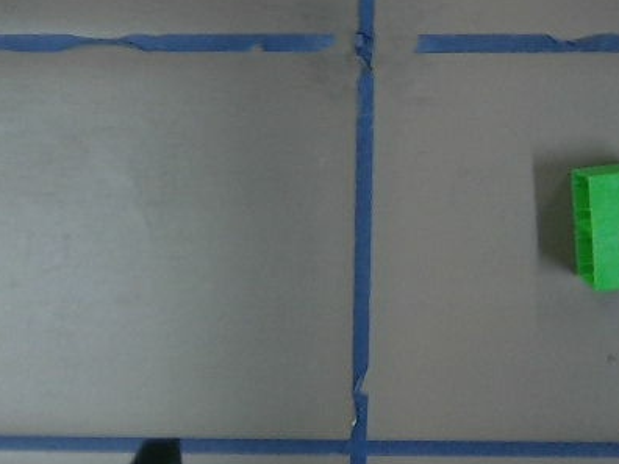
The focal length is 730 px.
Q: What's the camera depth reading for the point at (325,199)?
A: ~40.6 centimetres
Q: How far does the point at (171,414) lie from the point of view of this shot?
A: ~43.8 centimetres
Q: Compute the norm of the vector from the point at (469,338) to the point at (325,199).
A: ~11.7 centimetres
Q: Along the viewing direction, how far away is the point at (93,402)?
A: ~43.8 centimetres
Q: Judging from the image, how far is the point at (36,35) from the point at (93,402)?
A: ~21.1 centimetres
